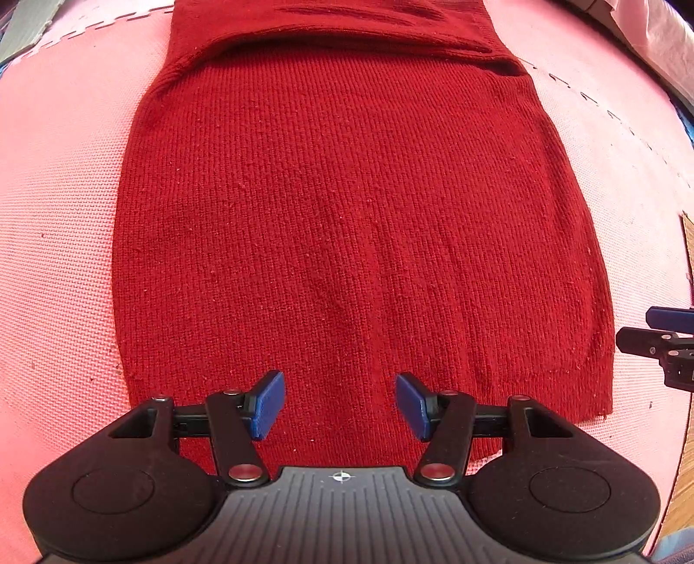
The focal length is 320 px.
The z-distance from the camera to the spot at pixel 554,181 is 297 millimeters.
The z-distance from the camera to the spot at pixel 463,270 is 270 millimeters.
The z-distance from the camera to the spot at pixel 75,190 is 240 millimeters.
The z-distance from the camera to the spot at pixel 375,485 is 57 millimeters.
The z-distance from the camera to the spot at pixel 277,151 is 267 millimeters.
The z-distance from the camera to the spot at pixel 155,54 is 279 millimeters.
